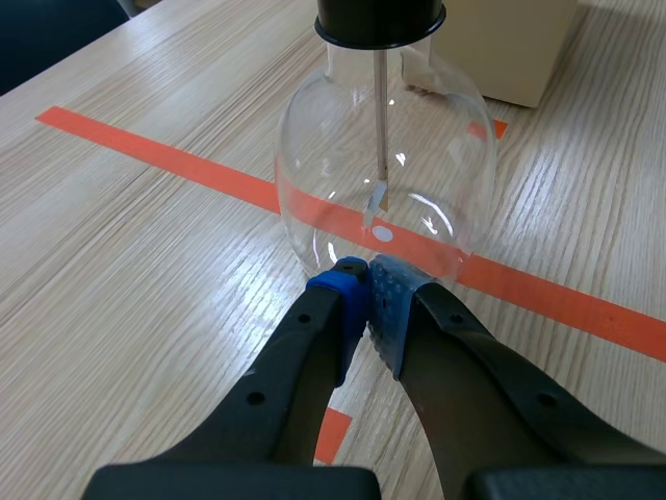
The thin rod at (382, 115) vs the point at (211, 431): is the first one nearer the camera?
no
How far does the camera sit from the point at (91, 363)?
0.19 m
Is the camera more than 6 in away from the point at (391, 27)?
no
